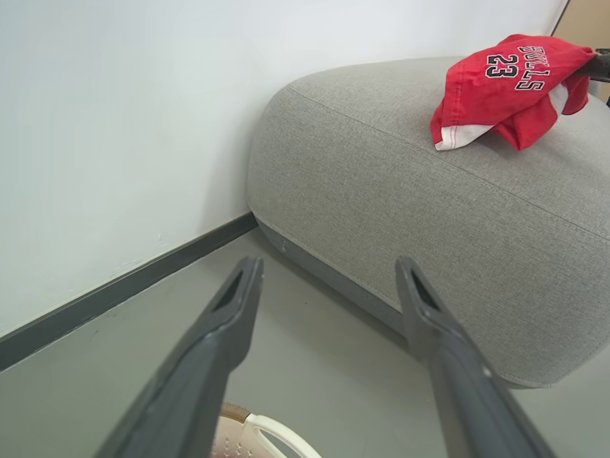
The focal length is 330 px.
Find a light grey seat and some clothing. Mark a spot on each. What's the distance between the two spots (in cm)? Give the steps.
Light grey seat: at (520, 225), depth ≈ 35.2 cm
Clothing: at (514, 85), depth ≈ 32.6 cm
Difference across the image ≈ 14.2 cm
Depth difference = 35.2 - 32.6 = 2.6 cm
Total distance = sqrt(difference across the image^2 + depth difference^2) = sqrt(14.2^2 + 2.6^2) = 14.4 cm
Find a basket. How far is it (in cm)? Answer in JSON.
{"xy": [246, 454], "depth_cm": 30.4}
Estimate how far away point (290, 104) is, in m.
0.449
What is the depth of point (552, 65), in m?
0.327
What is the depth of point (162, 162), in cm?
43.9
